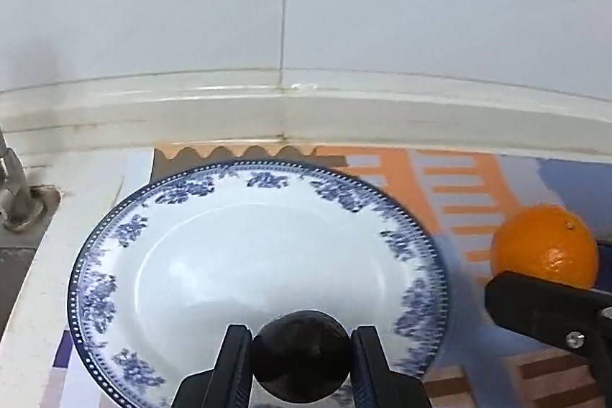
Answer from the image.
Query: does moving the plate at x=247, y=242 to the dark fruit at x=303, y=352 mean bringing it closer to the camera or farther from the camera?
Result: Closer.
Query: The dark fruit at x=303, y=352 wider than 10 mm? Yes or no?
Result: Yes.
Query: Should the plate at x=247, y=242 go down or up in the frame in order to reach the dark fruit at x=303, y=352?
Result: Down.
